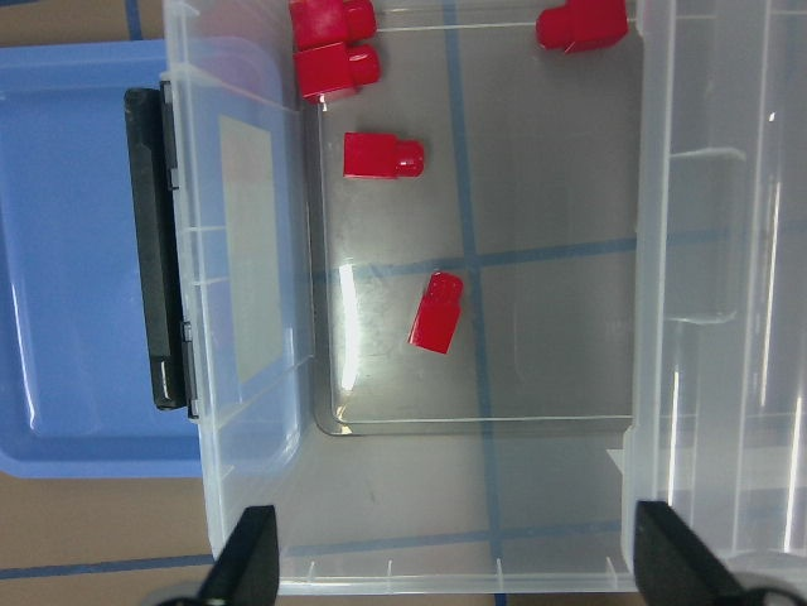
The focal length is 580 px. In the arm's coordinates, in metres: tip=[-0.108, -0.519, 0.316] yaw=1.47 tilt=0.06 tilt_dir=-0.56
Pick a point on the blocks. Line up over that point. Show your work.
Blocks: at (438, 312)
Where the gripper would land: (433, 322)
Offset right in the image ≈ 0.004 m
Offset up in the image ≈ 0.007 m
Image right, in the arm's axes = (cos(yaw), sin(yaw)) = (cos(1.47), sin(1.47)) = (0.101, 0.995)
Image up, in the arm's axes = (-sin(yaw), cos(yaw)) = (-0.995, 0.101)
Move = offset right × image right + offset up × image up = 0.004 × (0.101, 0.995) + 0.007 × (-0.995, 0.101) = (-0.007, 0.005) m
Goal = tip + move = (-0.108, -0.519) + (-0.007, 0.005) = (-0.115, -0.514) m
Distance to move = √((-0.007)² + 0.005²) = 0.009 m
Lined up before moving (within 0.02 m)? 0.009 < 0.02, so yes
